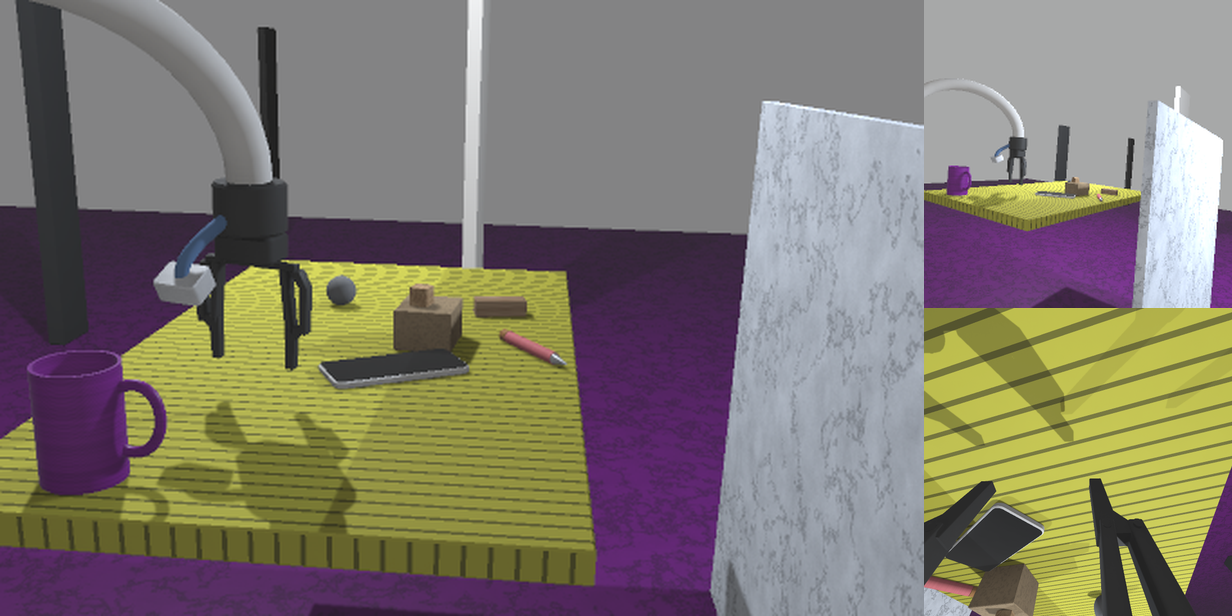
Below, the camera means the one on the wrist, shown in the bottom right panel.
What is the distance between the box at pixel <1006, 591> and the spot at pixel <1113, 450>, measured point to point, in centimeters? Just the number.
27.1

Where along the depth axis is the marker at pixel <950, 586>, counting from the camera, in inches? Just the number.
9.9

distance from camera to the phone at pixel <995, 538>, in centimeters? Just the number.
18.6

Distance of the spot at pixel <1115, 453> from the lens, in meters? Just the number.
0.137

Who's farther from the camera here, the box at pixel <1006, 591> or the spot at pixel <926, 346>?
box at pixel <1006, 591>

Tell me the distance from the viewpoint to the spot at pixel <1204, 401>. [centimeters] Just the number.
11.5

